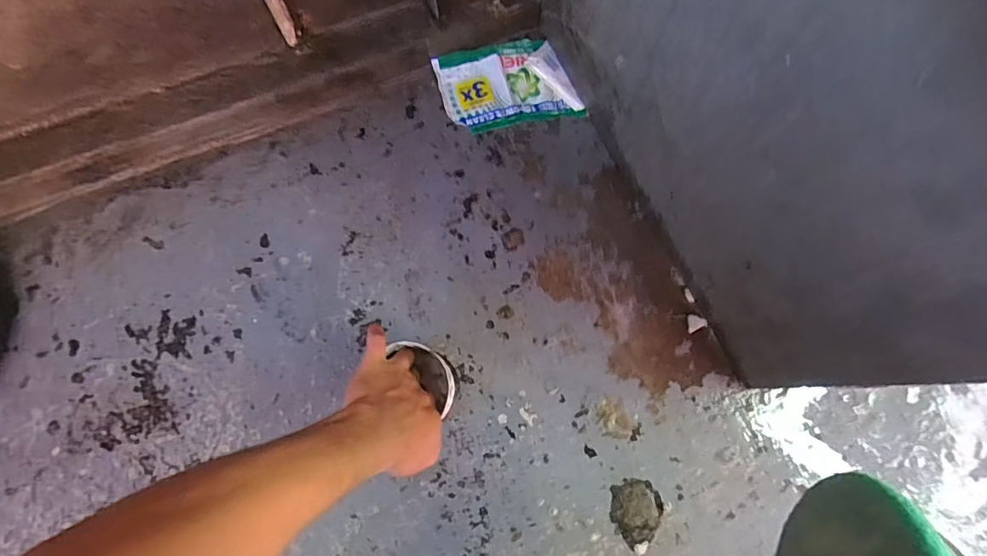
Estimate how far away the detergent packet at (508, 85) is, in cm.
64.9
